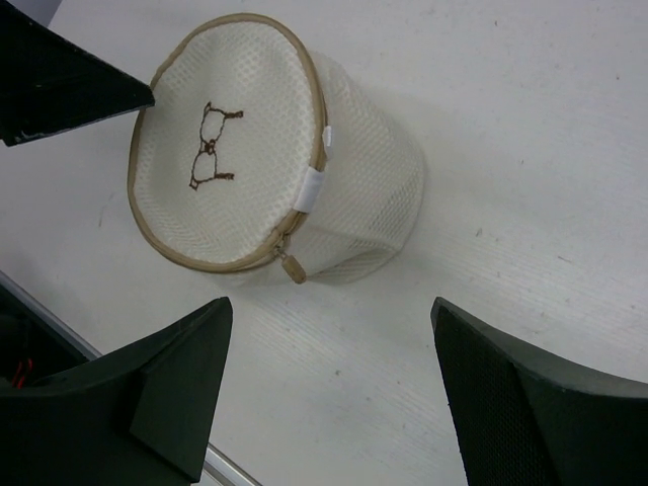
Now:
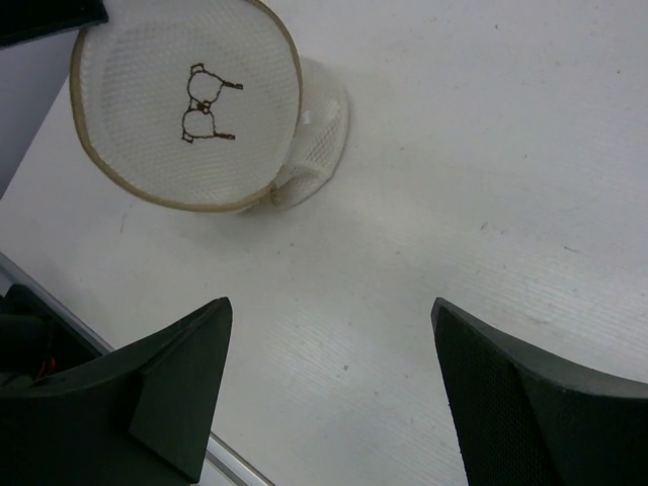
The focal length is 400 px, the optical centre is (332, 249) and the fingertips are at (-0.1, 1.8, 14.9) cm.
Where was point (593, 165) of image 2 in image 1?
[590, 174]
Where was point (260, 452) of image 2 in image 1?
[250, 455]
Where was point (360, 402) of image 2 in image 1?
[352, 407]
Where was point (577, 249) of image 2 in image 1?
[571, 259]
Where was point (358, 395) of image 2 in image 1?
[350, 400]
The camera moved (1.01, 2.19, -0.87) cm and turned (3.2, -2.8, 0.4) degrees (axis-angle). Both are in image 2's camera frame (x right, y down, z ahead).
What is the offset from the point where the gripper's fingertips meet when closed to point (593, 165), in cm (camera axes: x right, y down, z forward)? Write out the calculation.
Same point in image 1: (590, 174)
Lens distortion: small
Without the rotation = (590, 174) rotated by (-3.2, 2.8, -0.4) degrees = (616, 193)
Disparity in y = 193 - 165 = 28 px
Pixels from centre = 193 - 249 = -56 px
Depth = (focal length * move down - pixels from centre * move ahead) / disparity = (400 * 2.19 - (-56) * (-0.87)) / 28 = (876 - 48.72) / 28 = 827.28 / 28 = 29.5 cm
Right of the camera: about 19.6 cm
Down from the camera: about -6.3 cm
From the fingertips = (right, down, depth) - fingertips = (19.6, -6.3, 29.5) - (-0.1, 1.8, 14.9) = (19.7, -8.1, 14.6) cm
Is that point where the fingertips would close? no
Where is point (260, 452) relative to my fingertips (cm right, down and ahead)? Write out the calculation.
Same point in image 1: (250, 455)
Lens distortion: small
Without the rotation = (250, 455) rotated by (-3.2, 2.8, -0.4) degrees = (270, 483)
Disparity in y = 483 - 452 = 31 px
Pixels from centre = 483 - 249 = 234 px
Depth = (focal length * move down - pixels from centre * move ahead) / disparity = (400 * 2.19 - 234 * (-0.87)) / 31 = (876 - (-203.58)) / 31 = 1079.58 / 31 = 34.8 cm
Right of the camera = (x - centre x) * depth / focal length = (260 - 332) * 34.8 / 400 = -6.3 cm
Down from the camera = (y - centre y) * depth / focal length = (452 - 249) * 34.8 / 400 = 17.7 cm
From the fingertips = (right, down, depth) - fingertips = (-6.3, 17.7, 34.8) - (-0.1, 1.8, 14.9) = (-6.2, 15.9, 19.9) cm
Is that point where the fingertips would close? no
